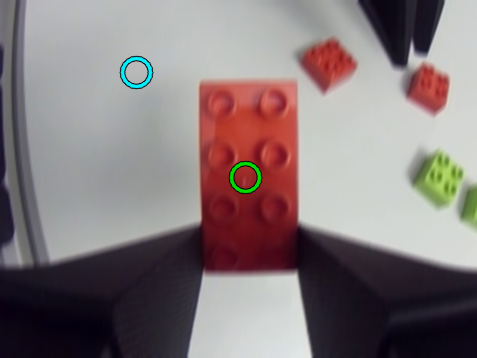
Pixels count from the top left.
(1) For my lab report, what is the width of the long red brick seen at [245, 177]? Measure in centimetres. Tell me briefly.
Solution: I'd estimate 3 centimeters.
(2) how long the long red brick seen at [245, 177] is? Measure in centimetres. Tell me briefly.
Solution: 6 centimeters end to end.
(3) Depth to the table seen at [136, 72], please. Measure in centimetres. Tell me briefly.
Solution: Around 25 centimeters.
